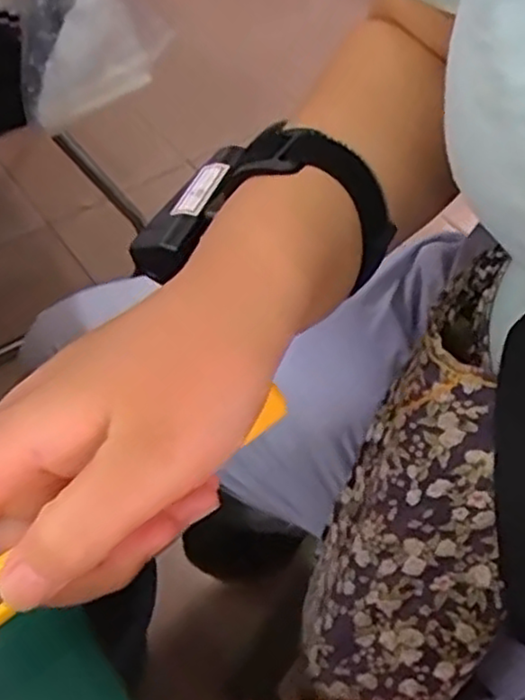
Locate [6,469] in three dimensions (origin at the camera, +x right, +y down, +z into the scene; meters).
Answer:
(-0.067, 0.031, 0.191)

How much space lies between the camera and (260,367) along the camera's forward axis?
214 millimetres

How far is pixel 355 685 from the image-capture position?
327mm

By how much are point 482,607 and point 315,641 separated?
9.1 cm

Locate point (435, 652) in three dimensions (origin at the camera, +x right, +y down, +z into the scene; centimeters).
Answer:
(7.3, 12.7, 30.5)

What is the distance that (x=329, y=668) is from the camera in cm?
33.4

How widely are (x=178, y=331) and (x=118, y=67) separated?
0.72 m

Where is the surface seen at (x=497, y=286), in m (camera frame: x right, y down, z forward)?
(0.109, -0.030, 0.330)

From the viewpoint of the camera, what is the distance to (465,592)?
295mm

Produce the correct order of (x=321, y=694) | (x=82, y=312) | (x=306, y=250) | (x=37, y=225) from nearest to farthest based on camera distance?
(x=306, y=250) → (x=321, y=694) → (x=82, y=312) → (x=37, y=225)

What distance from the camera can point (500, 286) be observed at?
325mm

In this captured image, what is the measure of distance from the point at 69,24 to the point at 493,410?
66.5 cm

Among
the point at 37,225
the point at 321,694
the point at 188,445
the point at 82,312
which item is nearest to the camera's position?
the point at 188,445

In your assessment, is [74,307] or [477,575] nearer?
[477,575]

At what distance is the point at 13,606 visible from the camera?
19.1cm

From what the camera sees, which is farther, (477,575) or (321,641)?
(321,641)

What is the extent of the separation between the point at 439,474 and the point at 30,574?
0.17 m

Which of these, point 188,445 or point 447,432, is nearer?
point 188,445

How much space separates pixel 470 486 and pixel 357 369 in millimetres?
109

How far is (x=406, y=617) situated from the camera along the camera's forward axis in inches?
12.08

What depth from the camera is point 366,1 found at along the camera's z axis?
5.875 feet

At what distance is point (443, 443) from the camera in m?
0.29

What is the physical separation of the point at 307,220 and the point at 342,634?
193mm
